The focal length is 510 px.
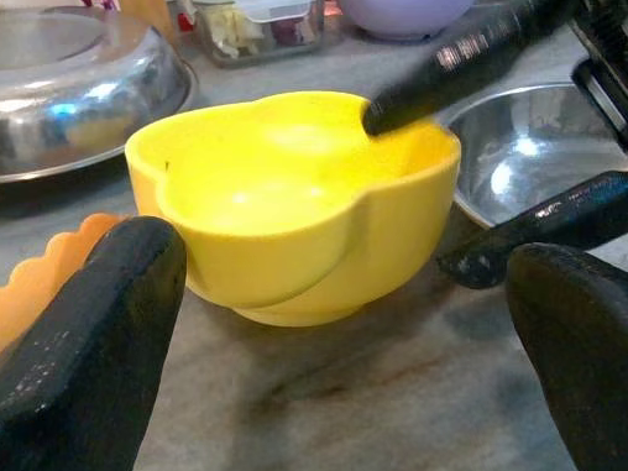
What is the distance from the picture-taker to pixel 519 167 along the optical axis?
230 mm

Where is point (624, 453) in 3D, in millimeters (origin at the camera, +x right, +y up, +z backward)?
(41, -29, -68)

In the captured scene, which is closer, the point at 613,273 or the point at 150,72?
the point at 613,273

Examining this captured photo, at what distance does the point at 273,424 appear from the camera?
15.2 cm

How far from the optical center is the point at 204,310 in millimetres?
188

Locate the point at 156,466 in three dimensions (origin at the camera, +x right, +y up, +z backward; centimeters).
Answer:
(-4.4, -6.5, -14.4)

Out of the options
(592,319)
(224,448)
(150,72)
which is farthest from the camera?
(150,72)

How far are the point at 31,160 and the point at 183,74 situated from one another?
10.7 centimetres

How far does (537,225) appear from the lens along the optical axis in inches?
5.65

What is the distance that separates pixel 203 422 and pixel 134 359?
0.292 ft

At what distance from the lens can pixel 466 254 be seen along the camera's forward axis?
0.497 ft

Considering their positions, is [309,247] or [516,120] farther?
[516,120]

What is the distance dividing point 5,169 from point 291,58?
0.237 meters

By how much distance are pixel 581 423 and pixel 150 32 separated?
0.987 ft

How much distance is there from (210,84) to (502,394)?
29.8 cm

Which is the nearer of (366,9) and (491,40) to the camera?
(491,40)

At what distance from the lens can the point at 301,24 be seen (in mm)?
383

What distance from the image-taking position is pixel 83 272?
0.242ft

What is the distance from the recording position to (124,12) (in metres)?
0.346

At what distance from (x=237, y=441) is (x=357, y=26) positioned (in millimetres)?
395

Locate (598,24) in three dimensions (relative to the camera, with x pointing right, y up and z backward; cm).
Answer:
(9.1, 6.7, -15.8)

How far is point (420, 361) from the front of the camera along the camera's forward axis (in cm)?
16.6

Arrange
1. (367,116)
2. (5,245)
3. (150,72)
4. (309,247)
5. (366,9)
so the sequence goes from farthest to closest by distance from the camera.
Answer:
(366,9)
(150,72)
(5,245)
(367,116)
(309,247)
